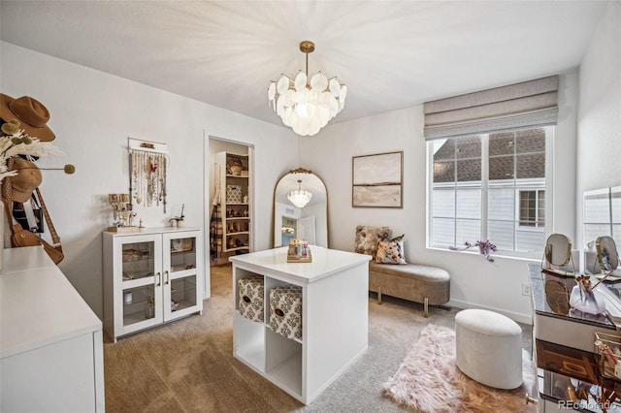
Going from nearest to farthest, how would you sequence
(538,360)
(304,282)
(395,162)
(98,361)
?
(98,361), (538,360), (304,282), (395,162)

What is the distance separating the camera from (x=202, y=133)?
10.9ft

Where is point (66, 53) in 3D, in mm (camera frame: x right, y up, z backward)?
(-2109, 1321, -2248)

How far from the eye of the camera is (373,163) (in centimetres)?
380

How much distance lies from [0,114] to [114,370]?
6.34 feet

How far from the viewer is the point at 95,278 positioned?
8.36 feet

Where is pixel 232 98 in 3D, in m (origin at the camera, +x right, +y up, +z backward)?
(-0.95, 1.31, -3.16)

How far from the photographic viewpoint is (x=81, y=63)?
2406 millimetres

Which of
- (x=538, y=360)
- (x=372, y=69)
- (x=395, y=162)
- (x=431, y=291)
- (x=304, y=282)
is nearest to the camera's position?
(x=538, y=360)

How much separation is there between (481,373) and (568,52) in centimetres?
264

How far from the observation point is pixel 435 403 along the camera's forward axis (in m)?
1.62

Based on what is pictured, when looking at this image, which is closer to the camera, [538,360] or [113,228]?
[538,360]

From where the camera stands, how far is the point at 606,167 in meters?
1.67

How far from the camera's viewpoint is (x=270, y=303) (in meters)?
1.84

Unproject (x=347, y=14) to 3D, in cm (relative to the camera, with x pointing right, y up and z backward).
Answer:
(25, 127, -172)

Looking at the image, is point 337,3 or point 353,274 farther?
point 353,274

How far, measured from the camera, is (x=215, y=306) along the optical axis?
317 centimetres

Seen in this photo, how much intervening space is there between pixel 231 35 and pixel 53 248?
85.1 inches

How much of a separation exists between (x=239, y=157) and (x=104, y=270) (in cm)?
326

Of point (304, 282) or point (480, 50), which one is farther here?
point (480, 50)

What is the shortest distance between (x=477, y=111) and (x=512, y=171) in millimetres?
773

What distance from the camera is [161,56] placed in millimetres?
2262

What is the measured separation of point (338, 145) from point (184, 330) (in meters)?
3.20
